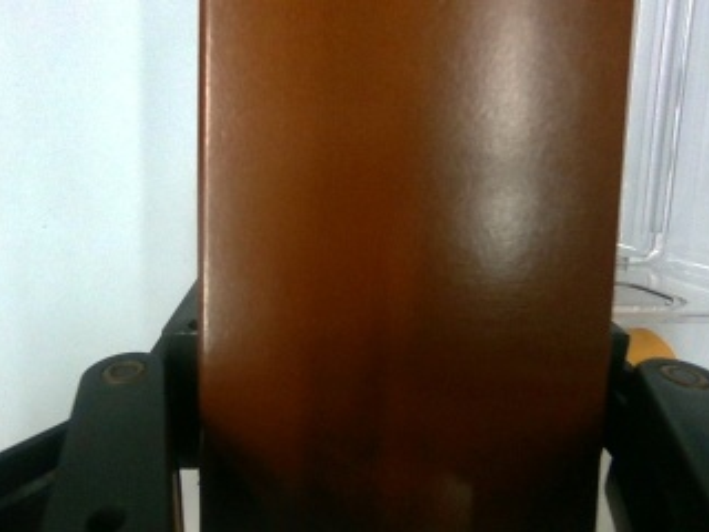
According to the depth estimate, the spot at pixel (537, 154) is 6.8 centimetres from the camera.
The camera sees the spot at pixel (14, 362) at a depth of 20.8 centimetres.
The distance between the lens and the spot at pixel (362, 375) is 7.1 centimetres.
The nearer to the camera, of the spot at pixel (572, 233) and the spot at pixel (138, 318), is the spot at pixel (572, 233).
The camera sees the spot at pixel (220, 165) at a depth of 6.7 centimetres.
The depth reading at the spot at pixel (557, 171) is 6.8 centimetres.
